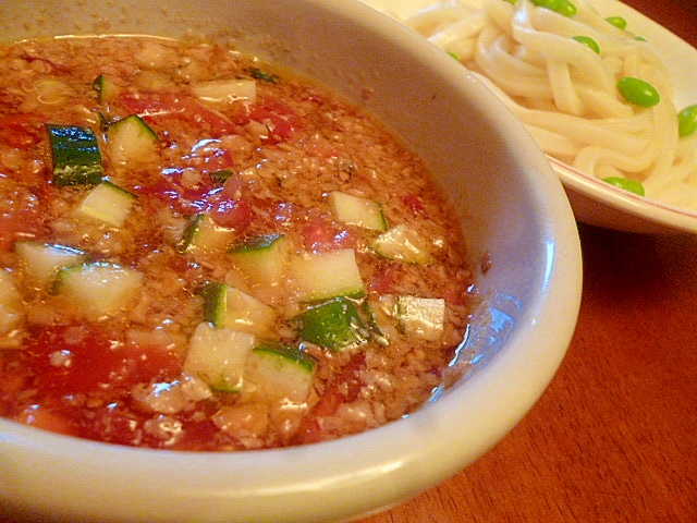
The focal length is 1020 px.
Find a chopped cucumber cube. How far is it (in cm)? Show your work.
Position in the image: (98, 288)
Edges: (54, 288), (141, 287)
Apparent size = √((141 - 54)² + (288 - 287)²) = 87 px
Physical size ≈ 1.4 cm
Distance = focal length × physical size / apparent size = 1020 × 1.4 / 87 = 16.4 cm
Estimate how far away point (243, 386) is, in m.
0.157
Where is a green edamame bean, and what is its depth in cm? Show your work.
Position in the image: (638, 92)
Edges: (618, 82), (660, 100)
Apparent size = √((660 - 618)² + (100 - 82)²) = 46 px
Physical size ≈ 1.4 cm
Distance = focal length × physical size / apparent size = 1020 × 1.4 / 46 = 31.0 cm
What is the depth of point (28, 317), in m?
0.158
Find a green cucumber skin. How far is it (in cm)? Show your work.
Position in the image: (332, 325)
Edges: (295, 320), (368, 330)
Apparent size = √((368 - 295)² + (330 - 320)²) = 74 px
Physical size ≈ 1.2 cm
Distance = focal length × physical size / apparent size = 1020 × 1.2 / 74 = 16.5 cm
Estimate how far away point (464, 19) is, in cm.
33.6
